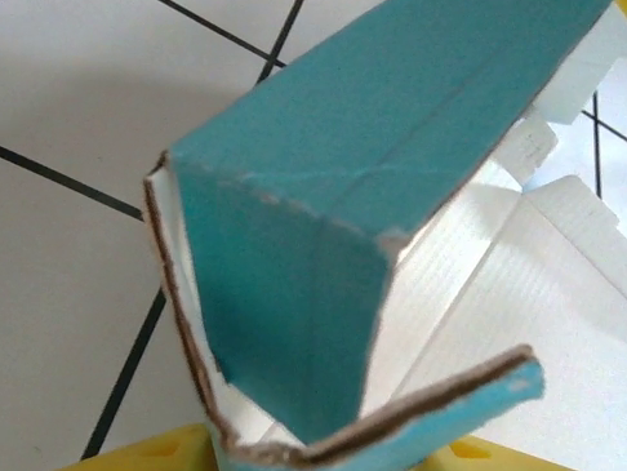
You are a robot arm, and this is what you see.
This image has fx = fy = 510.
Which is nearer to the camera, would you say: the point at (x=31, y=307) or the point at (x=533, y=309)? the point at (x=31, y=307)
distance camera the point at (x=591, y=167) ~307 mm
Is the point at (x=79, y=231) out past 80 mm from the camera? yes
